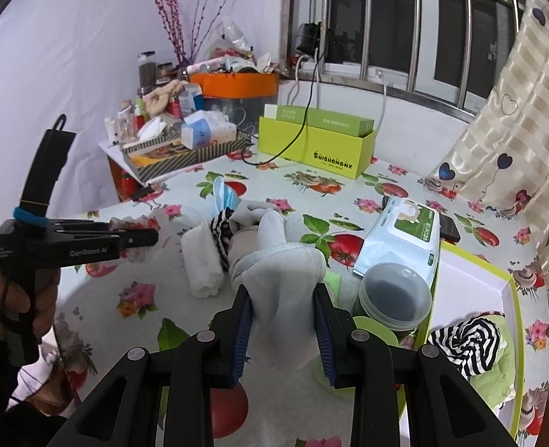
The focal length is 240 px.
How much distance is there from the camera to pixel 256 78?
606 mm

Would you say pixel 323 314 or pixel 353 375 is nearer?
pixel 353 375

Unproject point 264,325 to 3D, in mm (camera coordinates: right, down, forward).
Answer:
(-5, 51, 111)

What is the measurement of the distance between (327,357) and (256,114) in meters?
0.778

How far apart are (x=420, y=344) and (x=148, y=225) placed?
29.7 cm

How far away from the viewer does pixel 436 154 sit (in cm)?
48.7

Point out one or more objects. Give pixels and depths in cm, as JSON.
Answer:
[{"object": "closed lime box", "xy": [318, 149], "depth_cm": 50.7}, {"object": "open lime-edged box", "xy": [471, 276], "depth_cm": 25.7}, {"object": "blue face mask", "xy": [225, 196], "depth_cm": 34.5}, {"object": "pale grey sock", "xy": [280, 272], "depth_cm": 10.3}, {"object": "rolled white cloth", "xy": [204, 264], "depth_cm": 24.3}]

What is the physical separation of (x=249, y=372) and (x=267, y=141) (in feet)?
1.723

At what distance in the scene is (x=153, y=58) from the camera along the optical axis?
2.613 feet

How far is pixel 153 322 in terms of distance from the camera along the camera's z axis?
207 millimetres

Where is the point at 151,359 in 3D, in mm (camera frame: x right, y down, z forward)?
(-45, 48, 66)

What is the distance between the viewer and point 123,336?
0.186 m

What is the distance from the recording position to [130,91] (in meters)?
0.818

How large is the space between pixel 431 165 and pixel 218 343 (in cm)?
64.4

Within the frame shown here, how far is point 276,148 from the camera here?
1.872ft

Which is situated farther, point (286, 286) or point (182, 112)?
point (182, 112)

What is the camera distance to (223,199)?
335 mm
